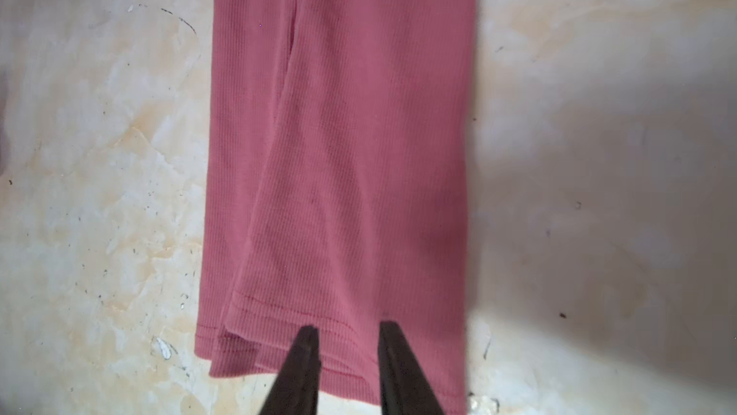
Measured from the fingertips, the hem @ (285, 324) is 7.7 cm away.
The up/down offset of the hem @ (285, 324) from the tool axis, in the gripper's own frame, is 5.0 cm down.
